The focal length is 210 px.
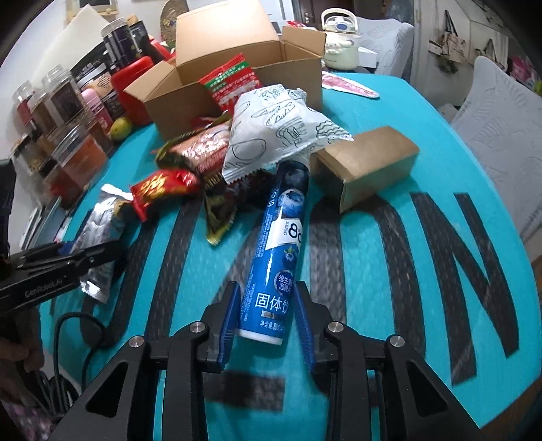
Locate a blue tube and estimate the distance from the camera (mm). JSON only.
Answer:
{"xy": [278, 258], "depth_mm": 118}

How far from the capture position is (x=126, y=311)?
142 mm

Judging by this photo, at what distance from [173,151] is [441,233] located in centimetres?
23.5

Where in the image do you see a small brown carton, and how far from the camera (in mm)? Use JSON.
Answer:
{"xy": [369, 163], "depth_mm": 139}

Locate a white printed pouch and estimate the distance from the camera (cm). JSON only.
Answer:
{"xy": [278, 129], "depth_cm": 12.4}

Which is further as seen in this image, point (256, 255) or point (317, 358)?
point (256, 255)

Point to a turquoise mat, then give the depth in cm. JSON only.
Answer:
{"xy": [420, 116], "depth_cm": 22.4}

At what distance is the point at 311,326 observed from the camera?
7.9 cm

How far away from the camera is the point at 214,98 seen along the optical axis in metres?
0.19

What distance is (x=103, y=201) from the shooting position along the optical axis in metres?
0.17

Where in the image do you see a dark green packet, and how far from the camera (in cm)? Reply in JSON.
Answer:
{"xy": [217, 217], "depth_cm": 16.2}

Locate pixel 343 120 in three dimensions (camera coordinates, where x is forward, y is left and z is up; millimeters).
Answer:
(242, -105, 151)

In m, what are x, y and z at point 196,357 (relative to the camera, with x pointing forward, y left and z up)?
(0.063, 0.026, -0.046)

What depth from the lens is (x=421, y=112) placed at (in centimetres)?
23.0

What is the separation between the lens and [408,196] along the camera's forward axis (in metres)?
0.16

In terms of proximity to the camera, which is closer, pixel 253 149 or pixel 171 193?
pixel 253 149

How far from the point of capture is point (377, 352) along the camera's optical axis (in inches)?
2.53

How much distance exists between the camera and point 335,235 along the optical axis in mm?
153

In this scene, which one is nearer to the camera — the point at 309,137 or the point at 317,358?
the point at 317,358

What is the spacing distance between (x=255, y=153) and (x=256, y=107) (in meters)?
0.04

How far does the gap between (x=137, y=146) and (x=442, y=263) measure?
464 millimetres

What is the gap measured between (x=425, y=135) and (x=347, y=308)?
257 millimetres
